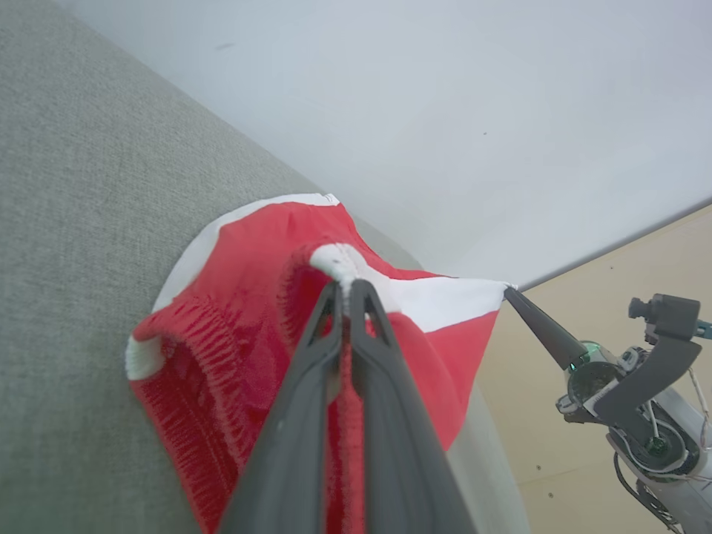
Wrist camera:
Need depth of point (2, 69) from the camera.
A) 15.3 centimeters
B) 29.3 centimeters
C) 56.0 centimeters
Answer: A
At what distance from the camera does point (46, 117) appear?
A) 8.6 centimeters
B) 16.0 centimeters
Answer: B
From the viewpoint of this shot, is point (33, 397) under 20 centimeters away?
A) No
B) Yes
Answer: B
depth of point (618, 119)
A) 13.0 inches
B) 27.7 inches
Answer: B
